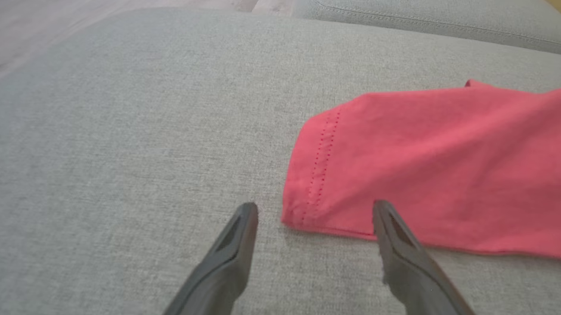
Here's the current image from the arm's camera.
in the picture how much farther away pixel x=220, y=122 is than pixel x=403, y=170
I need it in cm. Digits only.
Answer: 5.7
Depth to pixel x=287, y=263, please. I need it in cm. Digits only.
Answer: 12.4
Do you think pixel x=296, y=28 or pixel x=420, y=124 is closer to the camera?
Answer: pixel x=420, y=124
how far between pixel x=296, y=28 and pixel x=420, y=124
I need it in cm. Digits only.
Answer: 21.2
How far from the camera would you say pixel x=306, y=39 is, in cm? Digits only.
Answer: 28.9
